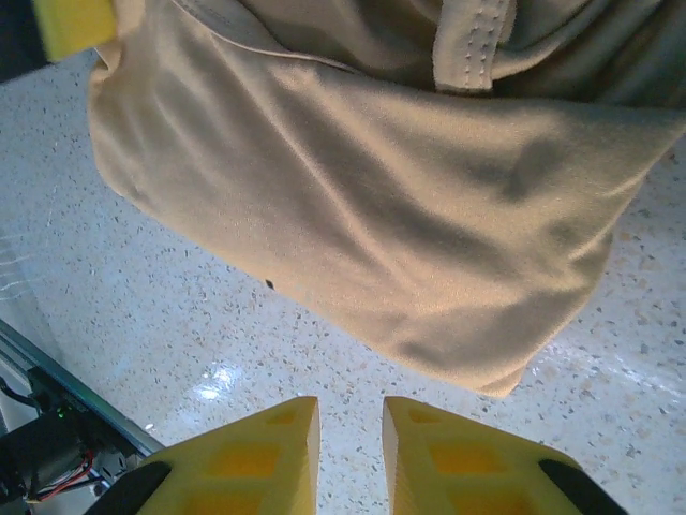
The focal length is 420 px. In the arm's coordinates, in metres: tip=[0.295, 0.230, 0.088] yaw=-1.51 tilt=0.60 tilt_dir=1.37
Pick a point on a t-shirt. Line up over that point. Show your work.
T-shirt: pixel (375, 215)
Where the gripper would land: (445, 322)
Gap right in the image ~ -0.022 m
Gap up in the image ~ 0.035 m
Image right, in the arm's axes = (cos(yaw), sin(yaw)) = (cos(-1.51), sin(-1.51)) = (0.061, -0.998)
Image up, in the arm's axes = (-sin(yaw), cos(yaw)) = (0.998, 0.061)
Move = gap right * image right + gap up * image up = -0.022 * (0.061, -0.998) + 0.035 * (0.998, 0.061) = (0.034, 0.024) m
New position = tip + move = (0.295, 0.230) + (0.034, 0.024) = (0.329, 0.254) m
Length of the move = sqrt(0.034**2 + 0.024**2) = 0.042 m
Lined up before the move (within 0.02 m)? 0.042 >= 0.02, so no
